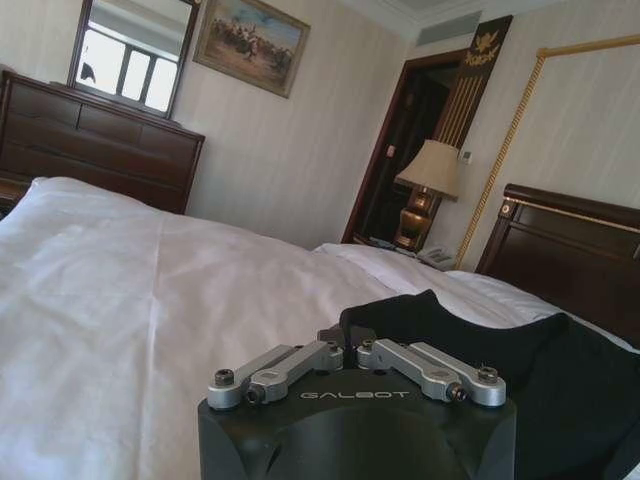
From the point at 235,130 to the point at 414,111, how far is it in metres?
1.64

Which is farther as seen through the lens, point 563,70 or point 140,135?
point 140,135

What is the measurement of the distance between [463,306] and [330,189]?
270.5 cm

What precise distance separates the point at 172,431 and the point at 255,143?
3.17 meters

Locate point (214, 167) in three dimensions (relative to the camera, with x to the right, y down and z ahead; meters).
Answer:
(-0.904, -0.656, 3.293)

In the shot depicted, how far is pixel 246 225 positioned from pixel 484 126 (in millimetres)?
2084

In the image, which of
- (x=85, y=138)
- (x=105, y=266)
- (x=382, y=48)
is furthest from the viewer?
(x=382, y=48)

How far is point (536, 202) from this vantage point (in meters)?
2.07

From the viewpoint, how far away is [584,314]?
1.80 meters

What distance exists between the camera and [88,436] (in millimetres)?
368

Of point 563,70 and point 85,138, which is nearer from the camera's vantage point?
point 563,70

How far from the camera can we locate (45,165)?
7.991ft

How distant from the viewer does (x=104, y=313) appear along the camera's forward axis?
0.59 m

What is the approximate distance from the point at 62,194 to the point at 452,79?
3.30 metres

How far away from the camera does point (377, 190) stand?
377.2 cm

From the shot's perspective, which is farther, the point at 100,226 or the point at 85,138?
the point at 85,138

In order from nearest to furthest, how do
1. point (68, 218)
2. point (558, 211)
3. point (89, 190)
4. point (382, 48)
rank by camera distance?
point (68, 218) → point (89, 190) → point (558, 211) → point (382, 48)

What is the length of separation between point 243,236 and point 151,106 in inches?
84.51

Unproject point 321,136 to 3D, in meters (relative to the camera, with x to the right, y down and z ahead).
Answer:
(-0.010, -0.989, 3.565)

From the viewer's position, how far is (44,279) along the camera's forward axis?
639 millimetres

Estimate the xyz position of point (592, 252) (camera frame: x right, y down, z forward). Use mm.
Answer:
(1252, 31, 1815)

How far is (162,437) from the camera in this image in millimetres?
393

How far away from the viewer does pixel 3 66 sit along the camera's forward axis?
7.438ft
